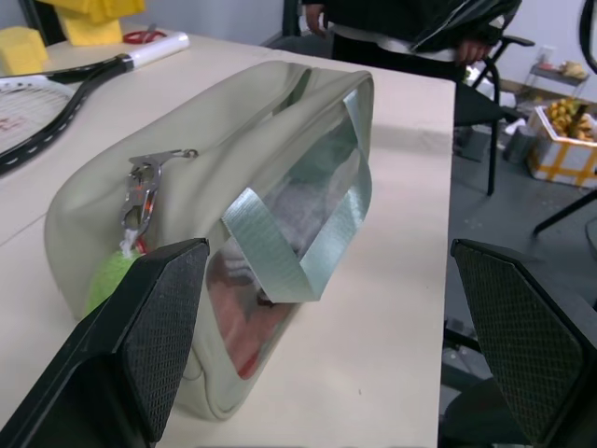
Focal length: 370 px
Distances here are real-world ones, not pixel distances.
I want to know how far the spot at (243, 417) is from the spot at (66, 22). Tell me briefly. Answer: Approximately 0.786 meters.
Which one is more in the foreground, the spot at (423, 309) or the spot at (243, 417)? Answer in a sentence. Answer: The nearer one is the spot at (243, 417).
I want to know how far the spot at (317, 183) is from the camera. Tell me briefly. Answer: Estimated at 0.269 meters.
Compute the depth of the spot at (40, 151) in camera coordinates. Answer in a sentence. Answer: The depth is 0.420 meters.
how much behind the spot at (553, 410) is the spot at (432, 198)
Tell me briefly. Answer: About 0.363 meters further away.
